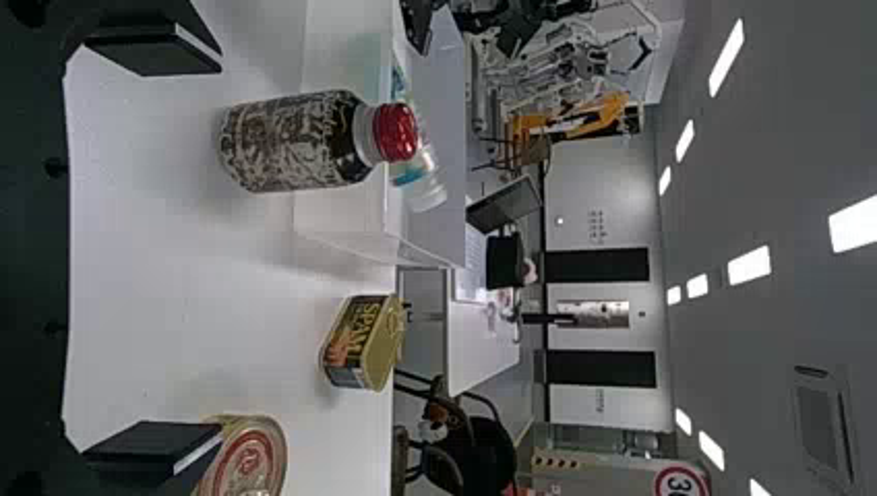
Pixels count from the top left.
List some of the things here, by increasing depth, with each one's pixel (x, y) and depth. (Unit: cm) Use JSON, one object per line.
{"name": "dark bottle with red cap", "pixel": [321, 139], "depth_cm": 28.9}
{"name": "round tin can", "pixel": [253, 455], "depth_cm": 29.2}
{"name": "yellow spam can", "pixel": [360, 348], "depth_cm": 42.2}
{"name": "computer monitor", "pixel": [518, 199], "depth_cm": 135.3}
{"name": "black office chair", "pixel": [505, 255], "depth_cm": 163.4}
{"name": "black office chair", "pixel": [476, 457], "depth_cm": 163.9}
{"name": "air conditioner", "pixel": [824, 424], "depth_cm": 333.8}

